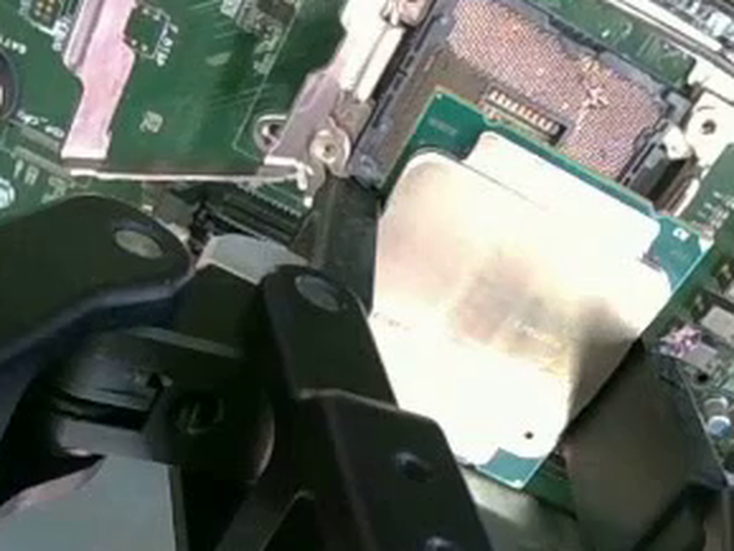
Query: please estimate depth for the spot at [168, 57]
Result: 229 mm
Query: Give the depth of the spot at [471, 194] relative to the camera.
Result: 141 mm
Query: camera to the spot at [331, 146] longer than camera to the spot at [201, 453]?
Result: yes
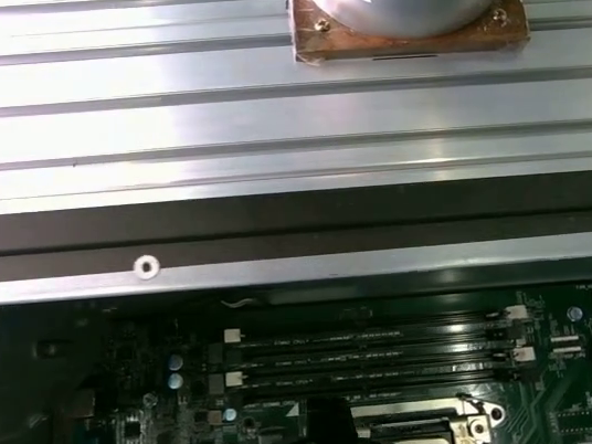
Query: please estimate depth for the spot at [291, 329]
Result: 229 mm
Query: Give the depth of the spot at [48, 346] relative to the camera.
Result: 146 mm
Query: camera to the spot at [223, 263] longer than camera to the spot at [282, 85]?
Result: no
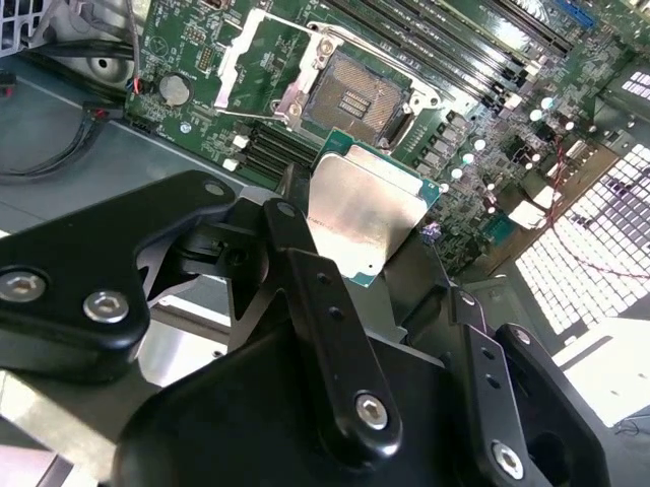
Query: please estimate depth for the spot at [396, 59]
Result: 261 mm
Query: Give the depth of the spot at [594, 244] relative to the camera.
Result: 253 mm
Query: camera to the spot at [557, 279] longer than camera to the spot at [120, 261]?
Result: yes
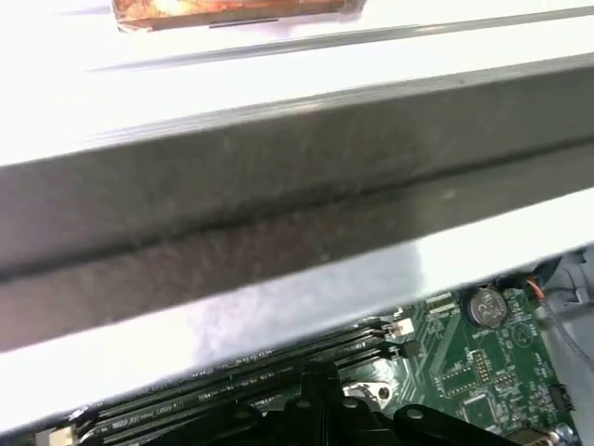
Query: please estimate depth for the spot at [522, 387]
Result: 189 mm
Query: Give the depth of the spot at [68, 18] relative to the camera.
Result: 211 mm
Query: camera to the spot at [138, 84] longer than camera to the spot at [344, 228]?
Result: yes
